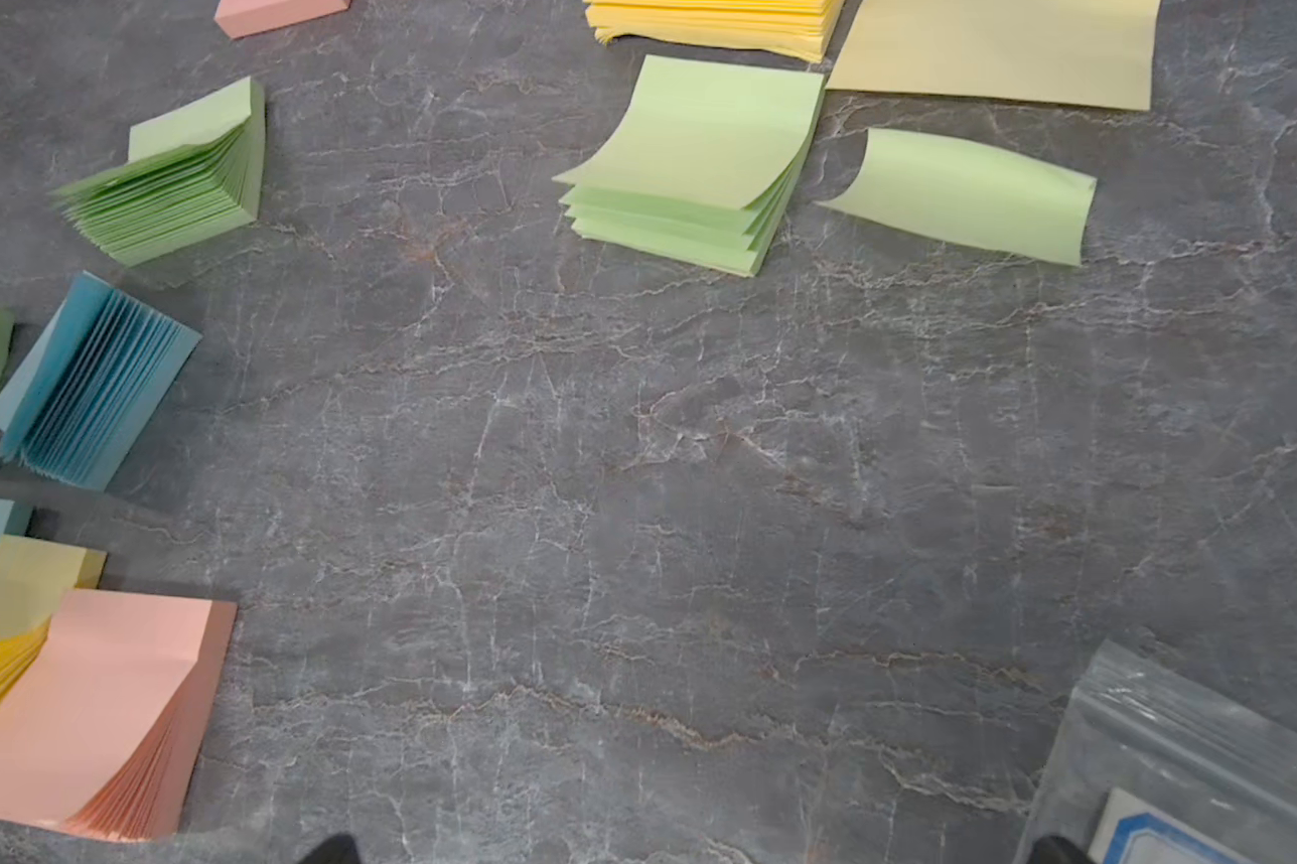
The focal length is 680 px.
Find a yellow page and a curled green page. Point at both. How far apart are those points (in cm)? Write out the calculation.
Yellow page: pixel (1001, 25), depth ~ 24.9 cm
Curled green page: pixel (961, 196), depth ~ 23.2 cm
Offset in the image plane ~ 6.9 cm
Depth offset = 24.9 - 23.2 = 1.7 cm
Straight-line distance = sqrt(offset in the image plane**2 + depth offset**2) = sqrt(6.9**2 + 1.7**2) = 7.1 cm
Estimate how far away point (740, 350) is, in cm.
24.2
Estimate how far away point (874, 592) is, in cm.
20.4
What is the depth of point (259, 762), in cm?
24.4
